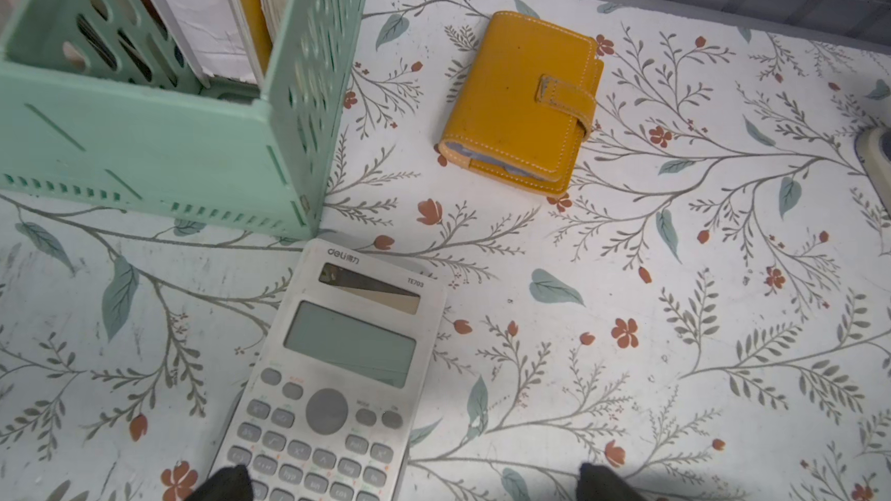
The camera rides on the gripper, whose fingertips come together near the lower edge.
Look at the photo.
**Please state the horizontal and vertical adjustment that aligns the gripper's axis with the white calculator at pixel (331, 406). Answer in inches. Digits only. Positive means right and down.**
(-1.3, 1.0)

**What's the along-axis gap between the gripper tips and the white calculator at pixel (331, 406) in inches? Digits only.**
2.1

